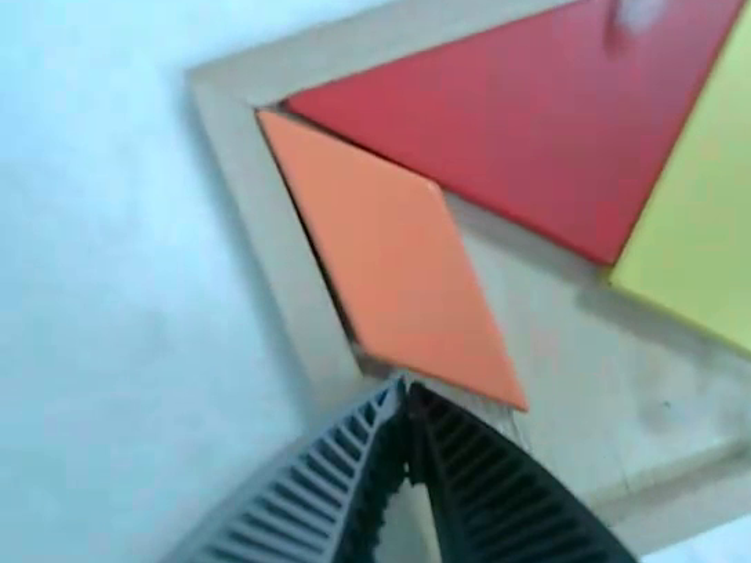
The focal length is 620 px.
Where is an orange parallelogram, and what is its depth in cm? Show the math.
Location: (401, 269)
Edges: (331, 286), (458, 231)
Size in the image = √((458 - 331)² + (286 - 231)²) = 138 px
Physical size ≈ 2.6 cm
Depth = focal length · physical size / size in the image = 620 · 2.6 / 138 = 11.7 cm
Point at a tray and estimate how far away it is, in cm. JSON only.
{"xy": [236, 164], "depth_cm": 11.1}
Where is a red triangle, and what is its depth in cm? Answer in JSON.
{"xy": [551, 111], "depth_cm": 11.6}
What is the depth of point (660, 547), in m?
0.134
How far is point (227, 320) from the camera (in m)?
0.121
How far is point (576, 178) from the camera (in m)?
0.118
